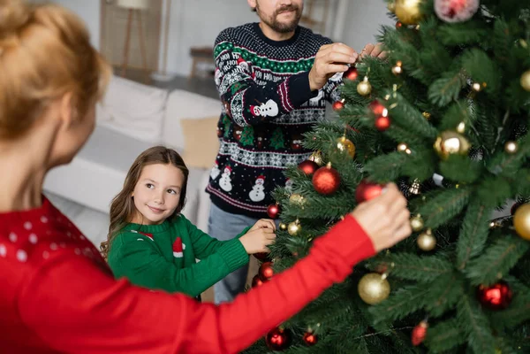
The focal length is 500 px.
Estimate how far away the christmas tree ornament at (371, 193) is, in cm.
71.1
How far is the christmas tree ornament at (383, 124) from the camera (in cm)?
79.0
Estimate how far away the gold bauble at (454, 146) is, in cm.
72.9
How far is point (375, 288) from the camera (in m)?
0.815
